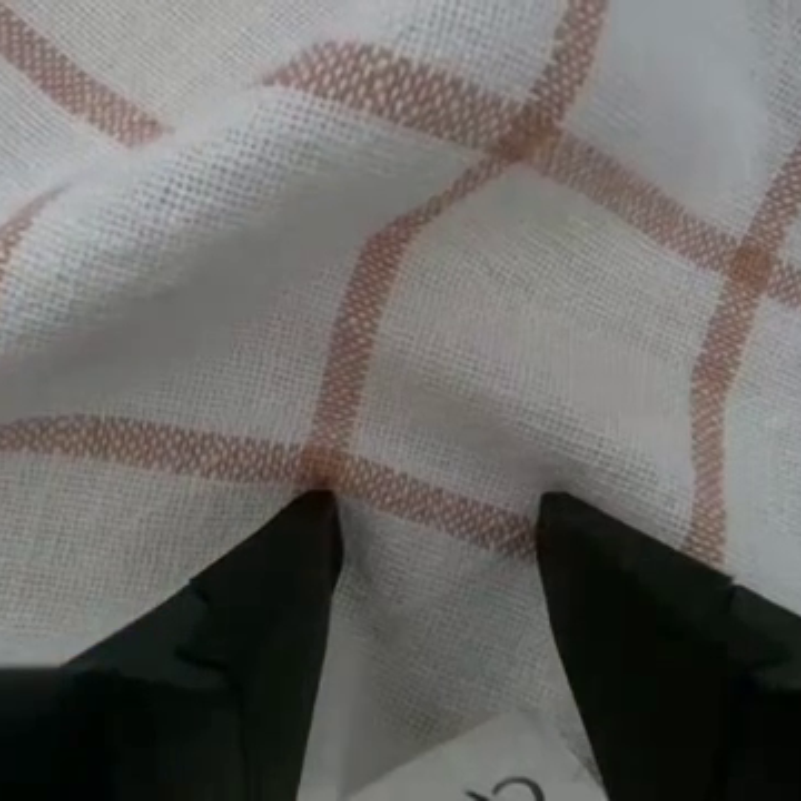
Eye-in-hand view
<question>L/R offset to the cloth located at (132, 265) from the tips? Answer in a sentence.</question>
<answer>The lateral offset of the cloth located at (132, 265) from the gripper fingertips is 41 mm to the left.</answer>
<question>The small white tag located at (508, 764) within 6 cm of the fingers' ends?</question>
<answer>yes</answer>
